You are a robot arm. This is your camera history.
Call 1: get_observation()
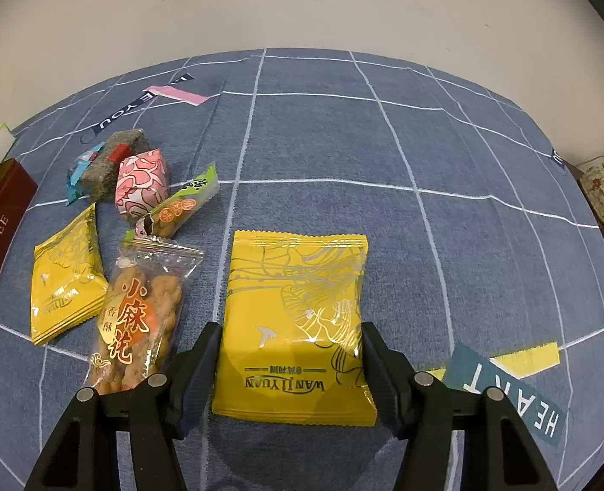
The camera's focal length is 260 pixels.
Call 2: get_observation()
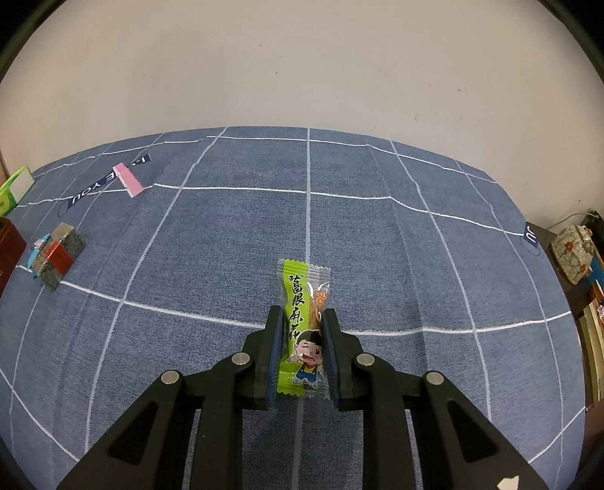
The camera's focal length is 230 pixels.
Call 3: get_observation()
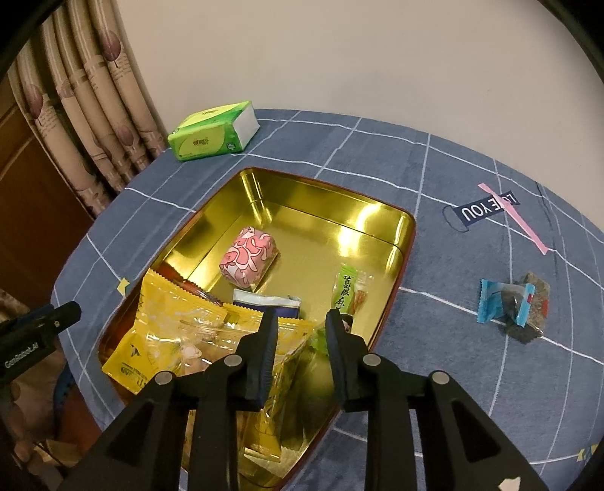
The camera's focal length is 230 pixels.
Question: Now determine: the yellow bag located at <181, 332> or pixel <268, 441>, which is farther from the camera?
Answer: yellow bag located at <181, 332>

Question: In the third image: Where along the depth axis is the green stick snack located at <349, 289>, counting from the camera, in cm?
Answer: 17.6

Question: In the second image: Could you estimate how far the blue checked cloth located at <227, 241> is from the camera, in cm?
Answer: 16.3

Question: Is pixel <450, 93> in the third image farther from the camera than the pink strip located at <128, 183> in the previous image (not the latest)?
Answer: yes

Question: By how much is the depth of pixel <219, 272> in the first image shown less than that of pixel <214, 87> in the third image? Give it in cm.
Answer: 30.9

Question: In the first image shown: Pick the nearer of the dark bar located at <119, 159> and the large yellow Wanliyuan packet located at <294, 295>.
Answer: large yellow Wanliyuan packet

